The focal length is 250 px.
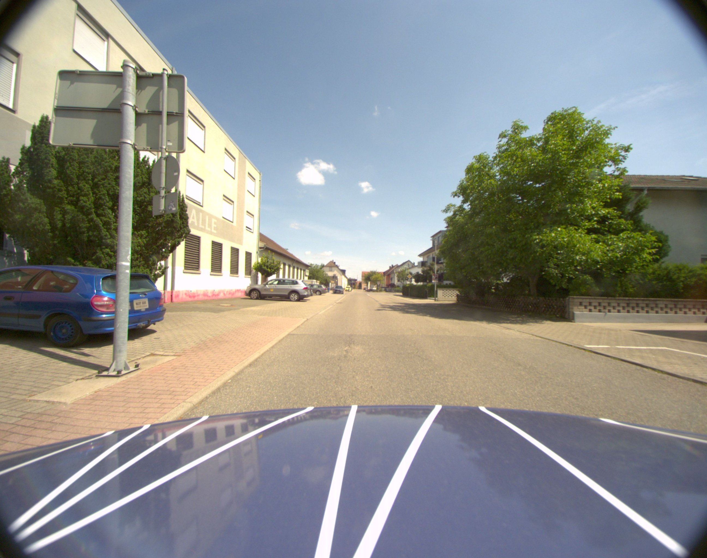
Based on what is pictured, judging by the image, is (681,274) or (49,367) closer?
(49,367)

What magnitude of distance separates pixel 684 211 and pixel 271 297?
78.6 ft

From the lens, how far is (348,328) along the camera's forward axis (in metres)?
8.18

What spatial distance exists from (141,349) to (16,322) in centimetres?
186

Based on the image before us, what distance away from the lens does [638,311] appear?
31.9 feet

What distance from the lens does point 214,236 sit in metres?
16.0

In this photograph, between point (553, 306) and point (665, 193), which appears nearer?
point (553, 306)

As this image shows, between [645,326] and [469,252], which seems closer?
[645,326]

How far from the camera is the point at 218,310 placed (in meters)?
11.2

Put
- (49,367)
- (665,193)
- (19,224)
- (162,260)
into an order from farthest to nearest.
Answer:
(665,193) → (162,260) → (19,224) → (49,367)

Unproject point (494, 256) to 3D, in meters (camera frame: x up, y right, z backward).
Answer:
(1.15, 6.45, -11.49)

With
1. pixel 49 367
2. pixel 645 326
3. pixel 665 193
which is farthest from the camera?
pixel 665 193

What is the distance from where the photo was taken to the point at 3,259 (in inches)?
255

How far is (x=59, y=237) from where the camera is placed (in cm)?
615

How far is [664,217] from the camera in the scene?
42.4 ft

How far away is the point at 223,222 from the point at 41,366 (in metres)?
14.6

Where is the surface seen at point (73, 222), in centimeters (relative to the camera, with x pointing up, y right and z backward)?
(141, -671, -591)

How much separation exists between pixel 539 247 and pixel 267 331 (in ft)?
36.3

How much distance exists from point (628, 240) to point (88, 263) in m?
19.8

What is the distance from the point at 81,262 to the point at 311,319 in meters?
6.77

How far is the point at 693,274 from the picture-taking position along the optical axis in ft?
32.7

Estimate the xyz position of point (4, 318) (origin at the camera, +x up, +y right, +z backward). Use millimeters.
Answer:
(-642, -6162, -4364)

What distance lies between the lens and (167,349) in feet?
17.3
